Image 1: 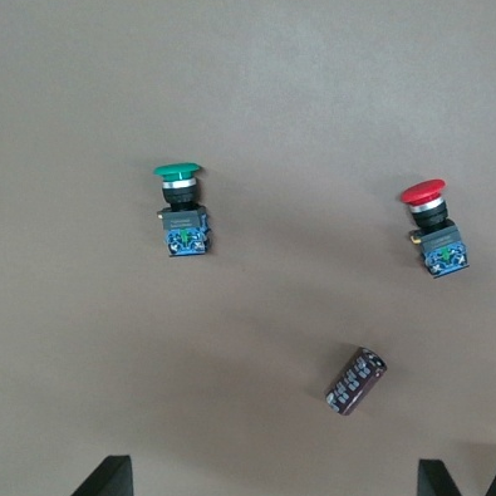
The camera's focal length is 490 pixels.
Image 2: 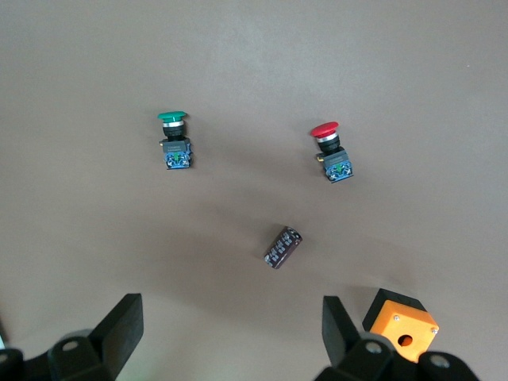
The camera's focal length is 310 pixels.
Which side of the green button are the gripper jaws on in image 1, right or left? right
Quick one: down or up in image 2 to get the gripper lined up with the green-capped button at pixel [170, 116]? up
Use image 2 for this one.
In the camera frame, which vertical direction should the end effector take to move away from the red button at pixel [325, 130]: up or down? down
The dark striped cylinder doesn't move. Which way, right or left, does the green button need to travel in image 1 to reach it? right
